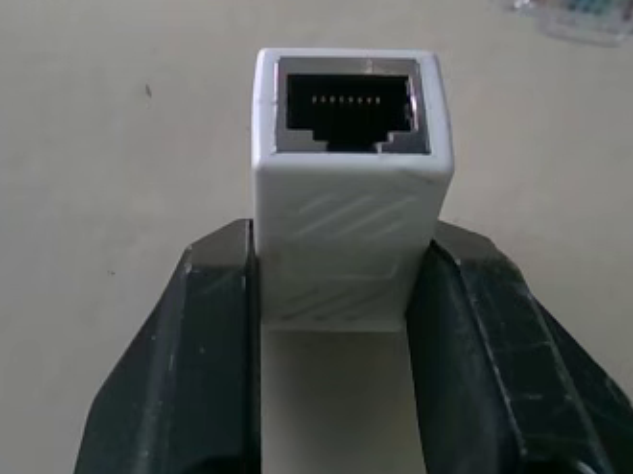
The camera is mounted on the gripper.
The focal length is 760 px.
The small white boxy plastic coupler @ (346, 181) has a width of 2.0 centimeters.
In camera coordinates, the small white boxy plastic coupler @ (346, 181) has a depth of 8.0 centimeters.
